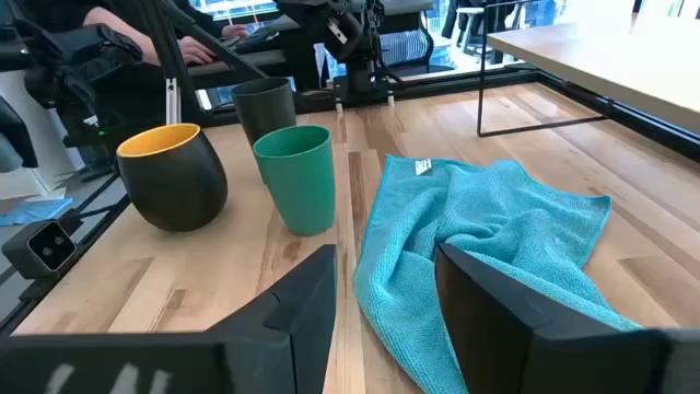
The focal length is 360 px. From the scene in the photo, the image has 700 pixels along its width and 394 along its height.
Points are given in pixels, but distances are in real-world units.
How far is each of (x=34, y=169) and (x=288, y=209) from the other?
3.371m

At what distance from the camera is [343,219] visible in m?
0.411

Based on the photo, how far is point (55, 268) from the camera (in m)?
0.368

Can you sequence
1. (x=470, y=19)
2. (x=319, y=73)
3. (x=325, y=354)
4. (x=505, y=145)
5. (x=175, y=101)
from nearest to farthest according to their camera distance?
(x=325, y=354), (x=505, y=145), (x=175, y=101), (x=319, y=73), (x=470, y=19)

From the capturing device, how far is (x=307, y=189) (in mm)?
351

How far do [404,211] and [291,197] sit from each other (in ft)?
0.379

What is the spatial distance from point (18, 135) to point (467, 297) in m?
3.387

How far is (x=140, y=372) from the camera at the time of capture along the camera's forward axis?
0.036 m

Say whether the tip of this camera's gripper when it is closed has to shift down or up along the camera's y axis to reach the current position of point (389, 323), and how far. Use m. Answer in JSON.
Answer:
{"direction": "down", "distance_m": 0.071}

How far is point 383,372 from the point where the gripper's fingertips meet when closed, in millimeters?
170

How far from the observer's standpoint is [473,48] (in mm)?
3355

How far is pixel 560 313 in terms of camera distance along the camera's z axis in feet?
0.210

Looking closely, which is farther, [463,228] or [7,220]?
[7,220]

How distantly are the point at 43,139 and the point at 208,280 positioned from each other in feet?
11.230

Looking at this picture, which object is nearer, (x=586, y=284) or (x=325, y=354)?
(x=325, y=354)

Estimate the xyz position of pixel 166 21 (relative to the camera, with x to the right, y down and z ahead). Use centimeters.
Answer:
(-34.8, -32.5, 64.4)

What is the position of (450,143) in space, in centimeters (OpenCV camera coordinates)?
(14.2, -8.5, 54.6)

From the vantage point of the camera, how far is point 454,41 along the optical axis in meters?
3.405

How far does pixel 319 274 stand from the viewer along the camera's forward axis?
83 millimetres

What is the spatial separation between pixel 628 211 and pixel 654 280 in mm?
97

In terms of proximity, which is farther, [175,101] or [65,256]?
[175,101]

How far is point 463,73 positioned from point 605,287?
2.086 ft

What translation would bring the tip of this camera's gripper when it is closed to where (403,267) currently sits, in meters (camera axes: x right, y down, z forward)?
(0.028, 0.039, 0.194)

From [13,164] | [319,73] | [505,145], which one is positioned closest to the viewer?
[505,145]

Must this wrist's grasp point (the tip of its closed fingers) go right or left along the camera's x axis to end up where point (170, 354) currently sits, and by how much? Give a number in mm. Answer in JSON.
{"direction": "left", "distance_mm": 29}

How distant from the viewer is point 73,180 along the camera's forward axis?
298.0 centimetres

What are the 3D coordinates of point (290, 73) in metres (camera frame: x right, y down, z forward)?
(-0.201, -0.377, 1.069)
